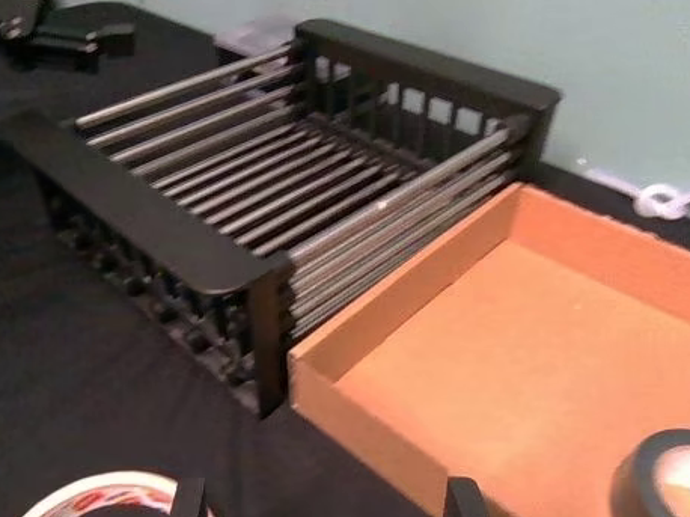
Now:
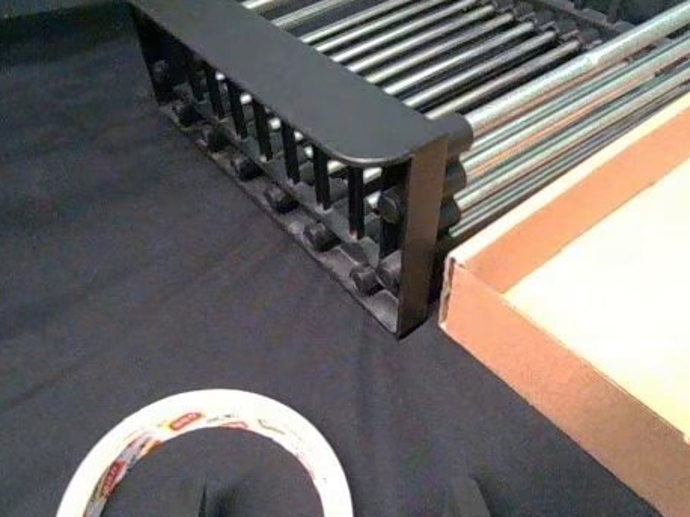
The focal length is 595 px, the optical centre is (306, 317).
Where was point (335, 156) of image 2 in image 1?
[193, 287]
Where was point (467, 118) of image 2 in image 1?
[290, 253]
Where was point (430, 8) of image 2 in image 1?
[283, 146]
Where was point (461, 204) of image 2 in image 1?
[296, 313]
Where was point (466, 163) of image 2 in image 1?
[294, 284]
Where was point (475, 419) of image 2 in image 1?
[320, 477]
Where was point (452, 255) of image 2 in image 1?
[291, 353]
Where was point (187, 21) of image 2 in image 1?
[79, 181]
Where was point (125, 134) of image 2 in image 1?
[27, 258]
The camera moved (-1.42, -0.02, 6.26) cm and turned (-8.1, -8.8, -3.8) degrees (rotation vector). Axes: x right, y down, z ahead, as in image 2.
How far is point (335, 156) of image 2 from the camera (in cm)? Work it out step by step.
In image 1: (193, 287)
Lens distortion: small
Without the rotation = (193, 287) rotated by (8.1, 8.8, 3.8) degrees = (290, 198)
Parallax in x = 290 - 335 = -45 px
Pixels from centre = 290 - 306 = -16 px
Depth = (focal length × move right - pixels from centre × move ahead) / parallax = (595 × (-1.42) - (-16) × 6.26) / (-45) = (-844.9 - (-100.16)) / (-45) = -744.74 / (-45) = 16.5 cm
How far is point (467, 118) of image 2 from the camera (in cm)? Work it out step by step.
In image 1: (290, 253)
Lens distortion: small
Without the rotation = (290, 253) rotated by (8.1, 8.8, 3.8) degrees = (390, 167)
Parallax in x = 390 - 467 = -77 px
Pixels from centre = 390 - 306 = 84 px
Depth = (focal length × move right - pixels from centre × move ahead) / parallax = (595 × (-1.42) - 84 × 6.26) / (-77) = (-844.9 - 525.84) / (-77) = -1370.74 / (-77) = 17.8 cm
